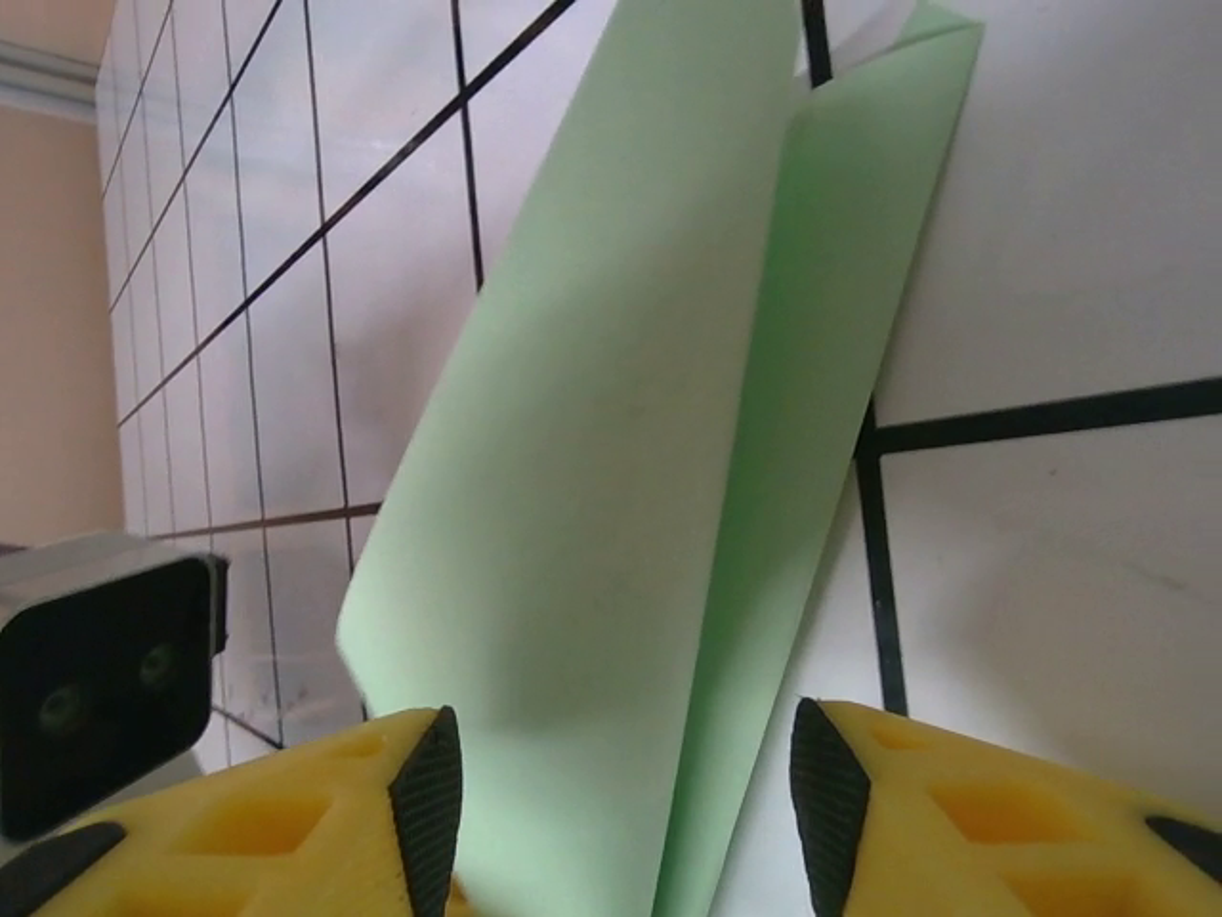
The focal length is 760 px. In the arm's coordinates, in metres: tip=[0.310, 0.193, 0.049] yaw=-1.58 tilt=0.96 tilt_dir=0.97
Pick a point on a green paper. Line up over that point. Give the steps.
Green paper: at (867, 144)
Where the gripper would land: (816, 684)
Gap right in the picture ≈ 0.012 m
Gap up in the picture ≈ 0.080 m
Picture right, in the arm's axes = (cos(yaw), sin(yaw)) = (cos(-1.58), sin(-1.58)) = (-0.009, -1.000)
Picture up, in the arm's axes = (-sin(yaw), cos(yaw)) = (1.000, -0.009)
Move = gap right · picture right + gap up · picture up = 0.012 · (-0.009, -1.000) + 0.080 · (1.000, -0.009) = (0.080, -0.013) m
Goal = tip + move = (0.310, 0.193) + (0.080, -0.013) = (0.390, 0.180) m
Length of the move = √(0.080² + (-0.013)²) = 0.081 m
Lined up before the move (within 0.02 m)? 0.081 ≥ 0.02, so no
